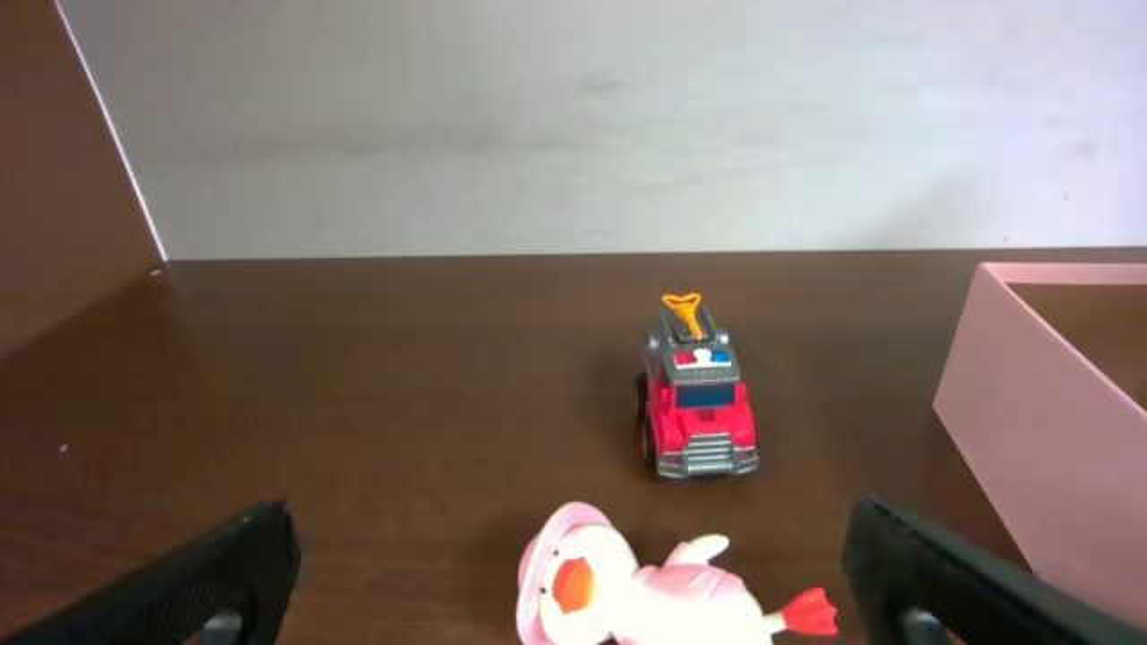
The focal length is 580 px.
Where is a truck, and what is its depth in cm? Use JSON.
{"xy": [694, 412], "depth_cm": 32.7}
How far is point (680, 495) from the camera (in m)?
0.33
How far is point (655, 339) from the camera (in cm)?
36.3
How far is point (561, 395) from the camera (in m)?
0.41
